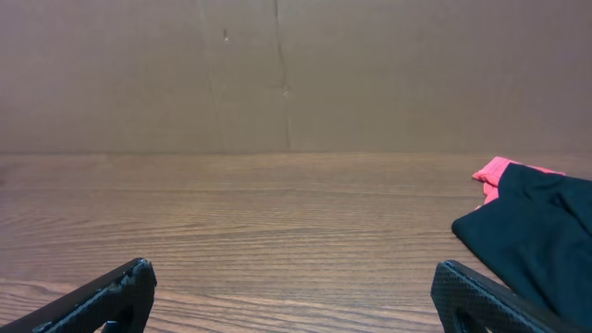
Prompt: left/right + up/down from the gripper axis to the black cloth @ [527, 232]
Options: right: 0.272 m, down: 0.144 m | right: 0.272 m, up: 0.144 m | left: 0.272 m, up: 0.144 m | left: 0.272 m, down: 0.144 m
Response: right: 0.272 m, down: 0.144 m

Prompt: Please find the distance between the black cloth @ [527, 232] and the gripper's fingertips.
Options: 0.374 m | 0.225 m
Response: 0.374 m

